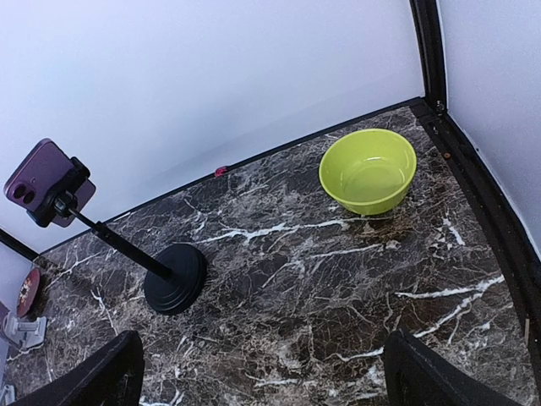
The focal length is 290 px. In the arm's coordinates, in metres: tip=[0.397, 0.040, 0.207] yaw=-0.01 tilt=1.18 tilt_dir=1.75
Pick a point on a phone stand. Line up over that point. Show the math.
Phone stand: pixel (175, 277)
Where the gripper would land: (353, 379)
Offset right in the image ≈ -0.224 m
Offset up in the image ≈ 0.150 m
Image right, in the arm's axes = (cos(yaw), sin(yaw)) = (cos(-0.01), sin(-0.01)) = (1.000, -0.010)
Image up, in the arm's axes = (-sin(yaw), cos(yaw)) = (0.010, 1.000)
Move = offset right × image right + offset up × image up = -0.224 × (1.000, -0.010) + 0.150 × (0.010, 1.000) = (-0.223, 0.152) m
New position = tip + move = (0.397, 0.040) + (-0.223, 0.152) = (0.174, 0.192) m
Length of the move = √((-0.223)² + 0.152²) = 0.270 m
Lined up to begin with (within 0.02 m)? 0.270 ≥ 0.02, so no
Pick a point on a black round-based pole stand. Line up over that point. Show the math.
Black round-based pole stand: pixel (170, 298)
Where the gripper would land: (353, 379)
Offset right in the image ≈ -0.230 m
Offset up in the image ≈ 0.119 m
Image right, in the arm's axes = (cos(yaw), sin(yaw)) = (cos(-0.01), sin(-0.01)) = (1.000, -0.010)
Image up, in the arm's axes = (-sin(yaw), cos(yaw)) = (0.010, 1.000)
Move = offset right × image right + offset up × image up = -0.230 × (1.000, -0.010) + 0.119 × (0.010, 1.000) = (-0.229, 0.121) m
New position = tip + move = (0.397, 0.040) + (-0.229, 0.121) = (0.168, 0.161) m
Length of the move = √((-0.229)² + 0.121²) = 0.259 m
Lined up to begin with (within 0.02 m)? 0.259 ≥ 0.02, so no
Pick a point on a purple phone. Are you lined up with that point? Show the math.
Purple phone: pixel (46, 164)
Where the gripper would land: (353, 379)
Offset right in the image ≈ -0.209 m
Offset up in the image ≈ 0.154 m
Image right, in the arm's axes = (cos(yaw), sin(yaw)) = (cos(-0.01), sin(-0.01)) = (1.000, -0.010)
Image up, in the arm's axes = (-sin(yaw), cos(yaw)) = (0.010, 1.000)
Move = offset right × image right + offset up × image up = -0.209 × (1.000, -0.010) + 0.154 × (0.010, 1.000) = (-0.207, 0.156) m
New position = tip + move = (0.397, 0.040) + (-0.207, 0.156) = (0.190, 0.196) m
Length of the move = √((-0.207)² + 0.156²) = 0.259 m
Lined up (within 0.02 m)? 0.259 ≥ 0.02, so no
